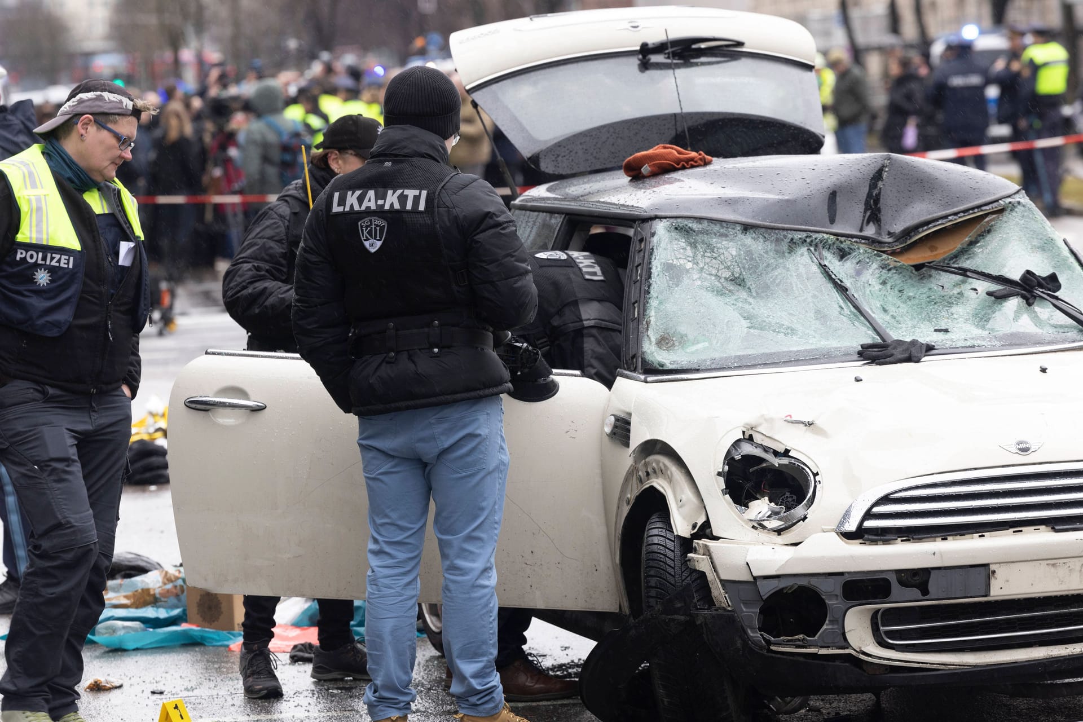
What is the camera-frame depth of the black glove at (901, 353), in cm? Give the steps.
Edges: (857, 353), (935, 348)
Actual size across the view ≈ 23.3 cm
Apparent size = √((935 − 857)² + (353 − 348)²) = 78 px
Focal length ≈ 2920 px
Distance from the camera = focal length × actual size / apparent size = 2920 × 23.3 / 78 = 872.3 cm
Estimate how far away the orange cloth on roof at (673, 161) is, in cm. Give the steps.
Edges: (623, 172), (710, 156)
Actual size across the view ≈ 33.1 cm
Apparent size = √((710 − 623)² + (172 − 156)²) = 88 px
Distance from the camera = focal length × actual size / apparent size = 2920 × 33.1 / 88 = 1098.3 cm
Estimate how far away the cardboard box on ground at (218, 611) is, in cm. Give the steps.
Edges: (186, 604), (244, 614)
Actual size across the view ≈ 22.4 cm
Apparent size = √((244 − 186)² + (614 − 604)²) = 59 px
Distance from the camera = focal length × actual size / apparent size = 2920 × 22.4 / 59 = 1108.6 cm
